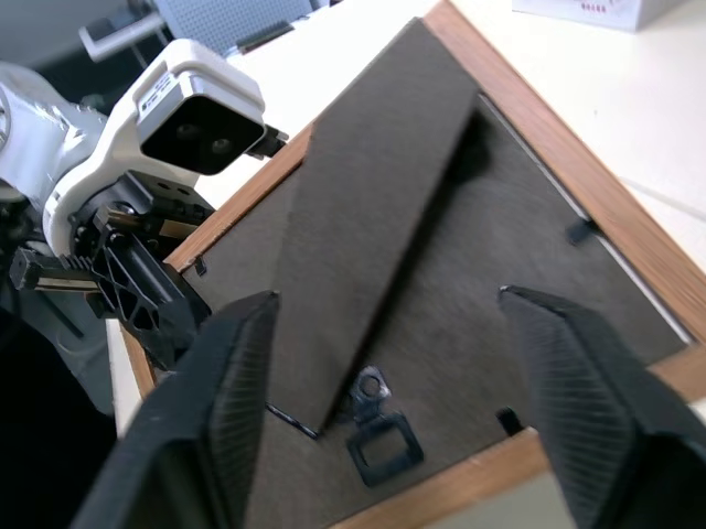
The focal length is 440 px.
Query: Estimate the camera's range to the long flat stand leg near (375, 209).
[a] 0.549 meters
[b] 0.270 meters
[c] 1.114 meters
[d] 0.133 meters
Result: d
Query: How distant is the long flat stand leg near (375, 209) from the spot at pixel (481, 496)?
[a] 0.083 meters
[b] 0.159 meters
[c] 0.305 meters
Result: a
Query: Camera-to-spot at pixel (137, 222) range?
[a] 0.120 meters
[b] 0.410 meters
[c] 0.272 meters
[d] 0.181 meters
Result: d
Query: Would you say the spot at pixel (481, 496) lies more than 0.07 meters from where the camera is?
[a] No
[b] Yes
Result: b
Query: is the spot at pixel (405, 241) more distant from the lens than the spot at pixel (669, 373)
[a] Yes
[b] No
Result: a
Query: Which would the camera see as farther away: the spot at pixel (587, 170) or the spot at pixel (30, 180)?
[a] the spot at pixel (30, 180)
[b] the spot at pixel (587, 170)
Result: a
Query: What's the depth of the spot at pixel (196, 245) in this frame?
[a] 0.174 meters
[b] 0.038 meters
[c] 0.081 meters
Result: a
